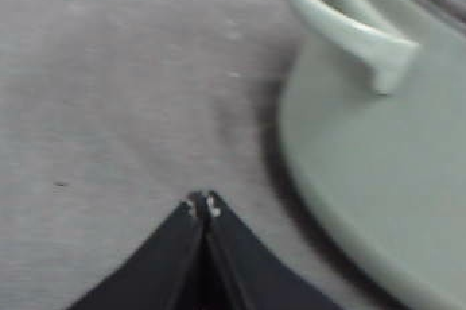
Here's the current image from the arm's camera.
what's the side-to-side gap from the fingers to the pot near (449, 170)
In inches, please. Digits only. Positive means left.
=> -3.7
How far in the gripper's pointing direction does the pot near (449, 170) lie beyond the fingertips? In inches, please. Digits only.
=> 3.7
